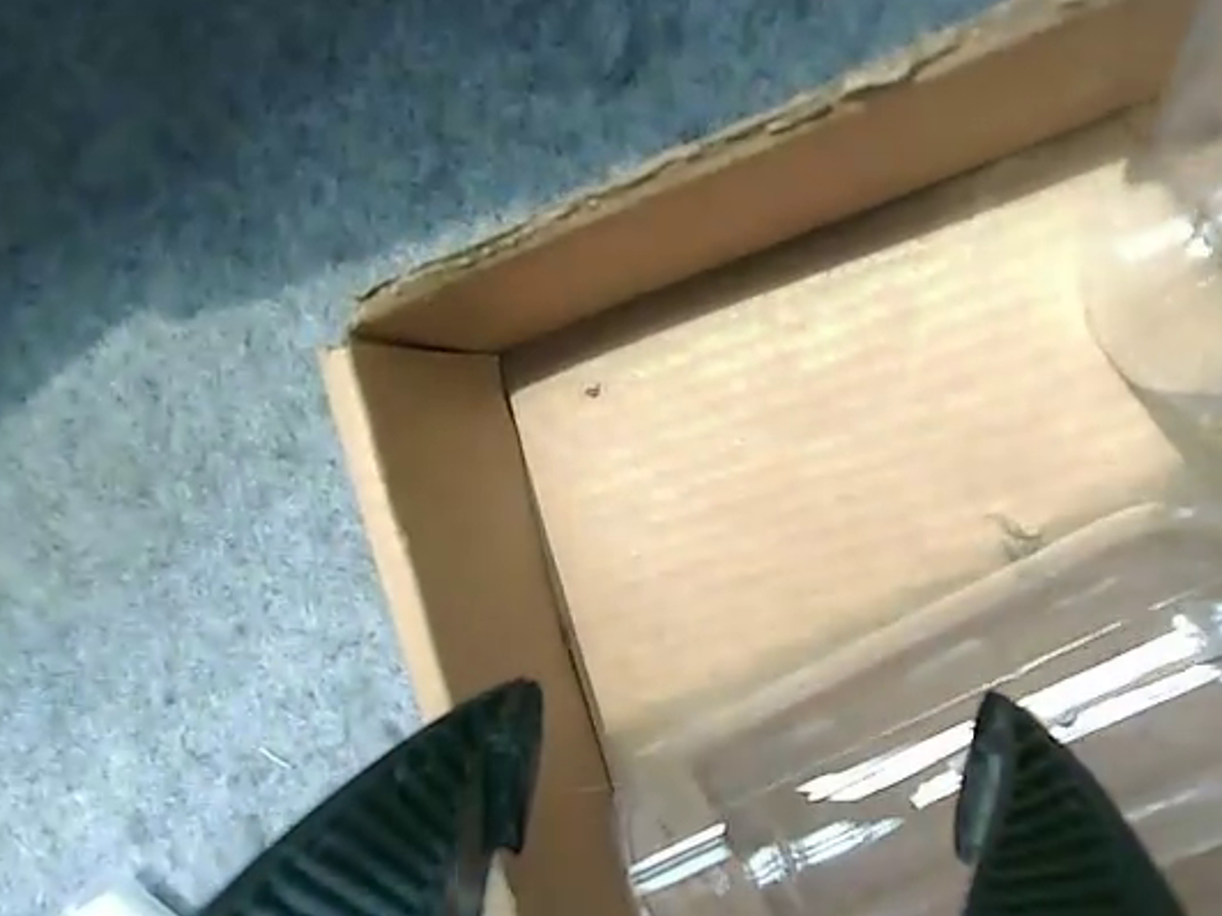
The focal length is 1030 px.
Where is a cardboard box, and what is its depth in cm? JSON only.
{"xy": [751, 401], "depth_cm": 16.7}
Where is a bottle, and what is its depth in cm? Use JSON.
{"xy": [1170, 638], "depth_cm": 15.0}
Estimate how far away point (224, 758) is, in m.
0.215
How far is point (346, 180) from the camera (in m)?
0.191
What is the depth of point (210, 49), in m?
0.198
